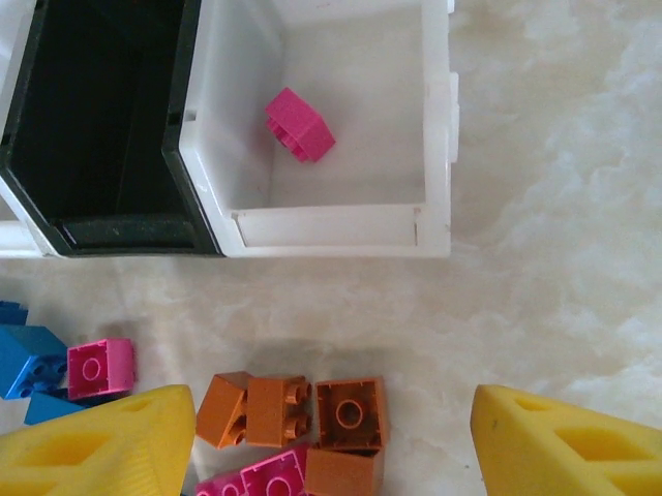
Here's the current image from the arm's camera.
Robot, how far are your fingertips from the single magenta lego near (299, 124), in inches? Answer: The single magenta lego near (299, 124) is located 6.7 in from the end effector's fingertips.
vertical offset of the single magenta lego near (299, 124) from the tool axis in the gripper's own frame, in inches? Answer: For the arm to point straight at the single magenta lego near (299, 124), its up/down shift in the gripper frame is 1.5 in up.
